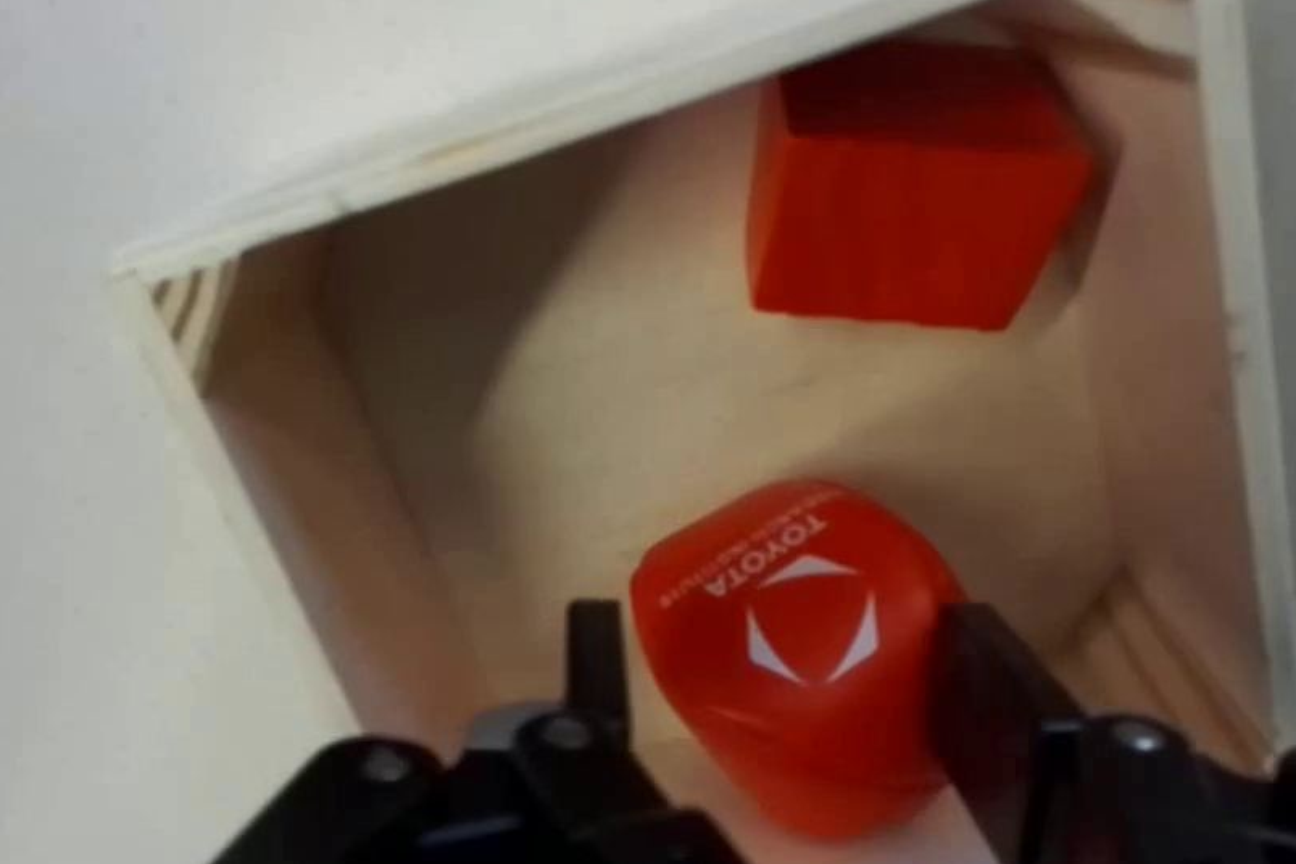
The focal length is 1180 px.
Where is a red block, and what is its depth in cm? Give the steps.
Pixel: (916, 215)
Endpoints: (913, 325), (936, 41)
Size in the image = √((936 − 913)² + (325 − 41)²) = 285 px
Physical size ≈ 4.1 cm
Distance = focal length × physical size / size in the image = 1180 × 4.1 / 285 = 17.0 cm
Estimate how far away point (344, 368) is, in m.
0.21
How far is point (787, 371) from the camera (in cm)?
20.7
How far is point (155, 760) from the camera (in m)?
0.26
